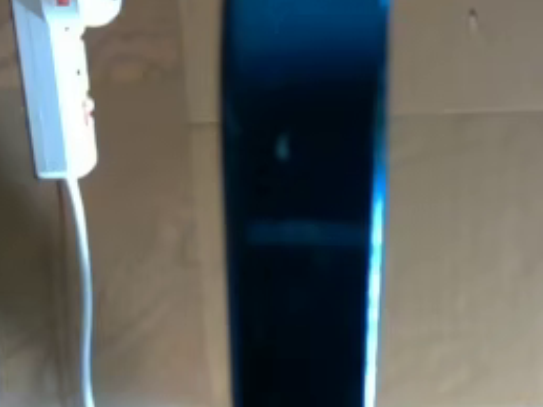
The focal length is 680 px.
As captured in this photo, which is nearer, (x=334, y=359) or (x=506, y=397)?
(x=334, y=359)

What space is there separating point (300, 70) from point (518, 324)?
902mm

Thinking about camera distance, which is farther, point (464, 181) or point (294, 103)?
point (464, 181)

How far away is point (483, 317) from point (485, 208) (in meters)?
0.147

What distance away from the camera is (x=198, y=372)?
2.977 ft

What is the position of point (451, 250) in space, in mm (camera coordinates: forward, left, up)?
(869, -235, -61)

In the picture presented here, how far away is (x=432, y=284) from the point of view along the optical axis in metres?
0.881

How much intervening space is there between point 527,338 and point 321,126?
35.83 inches

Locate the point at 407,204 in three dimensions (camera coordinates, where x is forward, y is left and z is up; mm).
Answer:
(868, -176, -2)

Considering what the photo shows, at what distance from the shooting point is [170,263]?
792mm

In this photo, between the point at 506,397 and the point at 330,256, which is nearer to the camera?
the point at 330,256

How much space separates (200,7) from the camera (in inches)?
34.60

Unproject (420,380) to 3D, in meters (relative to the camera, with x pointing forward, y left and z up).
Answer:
(0.910, -0.204, -0.242)

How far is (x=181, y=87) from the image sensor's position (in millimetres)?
877

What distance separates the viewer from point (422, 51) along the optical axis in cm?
83.4

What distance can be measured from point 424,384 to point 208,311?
12.29 inches

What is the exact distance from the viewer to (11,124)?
44.5cm

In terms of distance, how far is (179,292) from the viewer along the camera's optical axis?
82.8 centimetres

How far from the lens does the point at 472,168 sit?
84.8 cm

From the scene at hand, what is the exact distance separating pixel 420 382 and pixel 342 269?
0.913 metres

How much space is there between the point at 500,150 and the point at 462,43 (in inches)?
5.49
